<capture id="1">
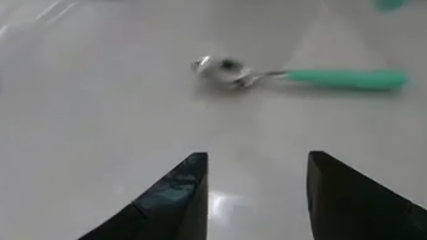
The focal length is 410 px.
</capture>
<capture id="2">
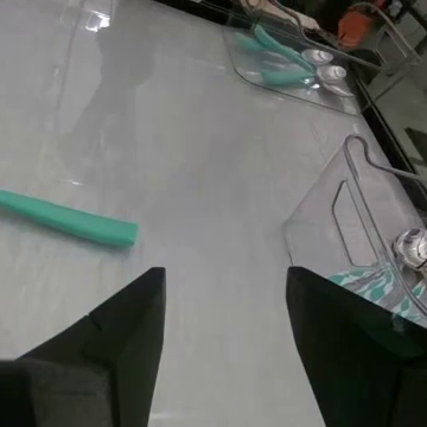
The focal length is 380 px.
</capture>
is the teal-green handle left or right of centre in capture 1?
right
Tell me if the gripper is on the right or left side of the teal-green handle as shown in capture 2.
right
